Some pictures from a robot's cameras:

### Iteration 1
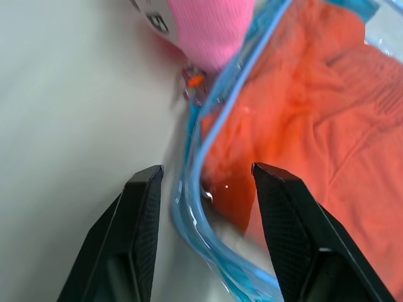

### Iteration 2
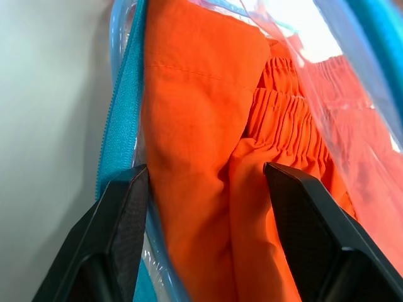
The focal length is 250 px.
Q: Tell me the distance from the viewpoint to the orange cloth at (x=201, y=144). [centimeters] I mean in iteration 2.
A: 9.4 cm
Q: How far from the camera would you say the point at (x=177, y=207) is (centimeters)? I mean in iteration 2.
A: 8.9 cm
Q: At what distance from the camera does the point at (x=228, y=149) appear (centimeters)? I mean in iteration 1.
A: 11.7 cm
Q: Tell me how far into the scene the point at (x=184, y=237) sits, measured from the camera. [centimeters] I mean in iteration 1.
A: 10.8 cm
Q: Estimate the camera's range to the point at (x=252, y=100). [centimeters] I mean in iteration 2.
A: 11.2 cm
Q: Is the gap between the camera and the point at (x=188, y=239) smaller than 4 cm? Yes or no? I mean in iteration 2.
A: no
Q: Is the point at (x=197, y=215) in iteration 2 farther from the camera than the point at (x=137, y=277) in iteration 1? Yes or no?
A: yes
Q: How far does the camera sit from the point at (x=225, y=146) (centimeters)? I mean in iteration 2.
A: 10.1 cm
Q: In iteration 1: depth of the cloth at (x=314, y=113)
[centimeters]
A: 14.9 cm
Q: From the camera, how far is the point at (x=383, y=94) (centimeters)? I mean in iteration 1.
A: 17.6 cm
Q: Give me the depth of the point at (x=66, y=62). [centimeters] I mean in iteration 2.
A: 12.4 cm
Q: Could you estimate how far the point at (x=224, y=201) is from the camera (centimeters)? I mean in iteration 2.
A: 9.6 cm
